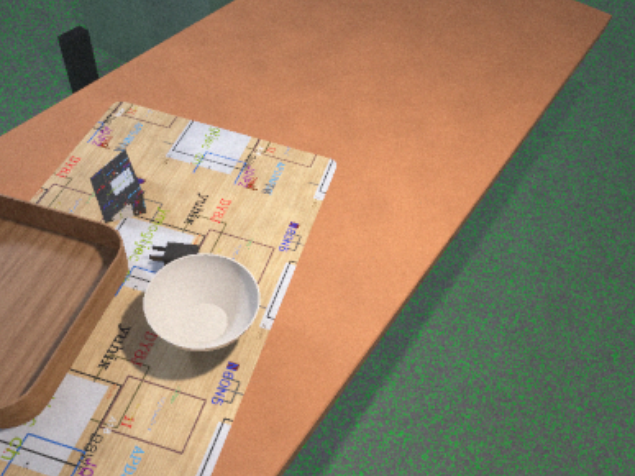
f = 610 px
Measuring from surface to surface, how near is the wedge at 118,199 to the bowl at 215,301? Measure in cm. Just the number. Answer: 12
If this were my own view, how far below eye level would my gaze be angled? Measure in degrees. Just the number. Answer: 50
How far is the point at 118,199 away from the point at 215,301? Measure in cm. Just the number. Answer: 18
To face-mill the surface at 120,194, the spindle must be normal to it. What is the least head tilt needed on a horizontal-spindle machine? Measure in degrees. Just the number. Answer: 54
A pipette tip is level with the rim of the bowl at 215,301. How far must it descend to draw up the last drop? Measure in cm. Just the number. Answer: 4
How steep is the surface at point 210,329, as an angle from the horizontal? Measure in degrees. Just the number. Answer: 1
